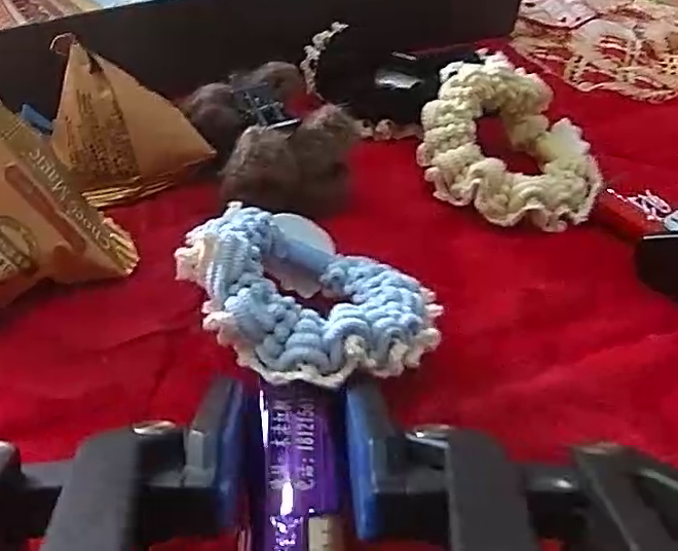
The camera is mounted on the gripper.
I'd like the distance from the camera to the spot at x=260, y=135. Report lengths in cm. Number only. 22.2
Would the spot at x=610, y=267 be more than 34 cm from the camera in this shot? No.
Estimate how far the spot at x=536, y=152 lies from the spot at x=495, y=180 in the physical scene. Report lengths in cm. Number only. 3.9
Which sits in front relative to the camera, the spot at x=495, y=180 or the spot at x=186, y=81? spot at x=495, y=180
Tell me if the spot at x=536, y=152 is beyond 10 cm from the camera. Yes.
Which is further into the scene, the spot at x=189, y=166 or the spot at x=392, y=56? spot at x=392, y=56
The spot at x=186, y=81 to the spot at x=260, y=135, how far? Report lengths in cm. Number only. 7.8
